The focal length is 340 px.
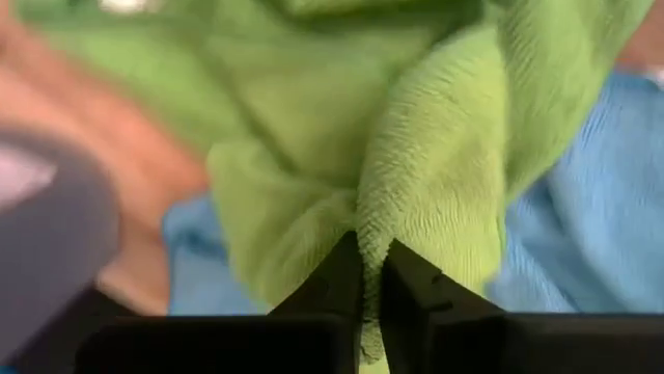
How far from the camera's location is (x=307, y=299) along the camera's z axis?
0.06 m

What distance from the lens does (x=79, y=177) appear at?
184 mm

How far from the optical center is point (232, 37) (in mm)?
137

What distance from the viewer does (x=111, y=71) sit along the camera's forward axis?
15.2 cm

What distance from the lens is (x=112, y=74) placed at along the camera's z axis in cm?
15.2

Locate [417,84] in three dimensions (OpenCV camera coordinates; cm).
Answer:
(2.4, -3.1, 10.1)

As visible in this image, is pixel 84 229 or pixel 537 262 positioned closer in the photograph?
pixel 537 262

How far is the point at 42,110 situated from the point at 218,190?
0.12m

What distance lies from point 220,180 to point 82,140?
0.10 meters

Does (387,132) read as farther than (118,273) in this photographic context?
No

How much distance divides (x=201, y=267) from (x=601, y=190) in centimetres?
20.3

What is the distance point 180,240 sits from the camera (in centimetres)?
19.7

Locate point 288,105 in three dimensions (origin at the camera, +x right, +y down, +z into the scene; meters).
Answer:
(-0.020, -0.033, 0.138)

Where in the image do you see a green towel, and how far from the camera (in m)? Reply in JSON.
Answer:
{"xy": [436, 178], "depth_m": 0.099}

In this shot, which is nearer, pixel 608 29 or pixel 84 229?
pixel 608 29

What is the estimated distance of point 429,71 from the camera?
4.02 inches

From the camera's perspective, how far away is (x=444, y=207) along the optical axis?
10.1 centimetres

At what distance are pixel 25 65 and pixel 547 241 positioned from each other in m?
0.27
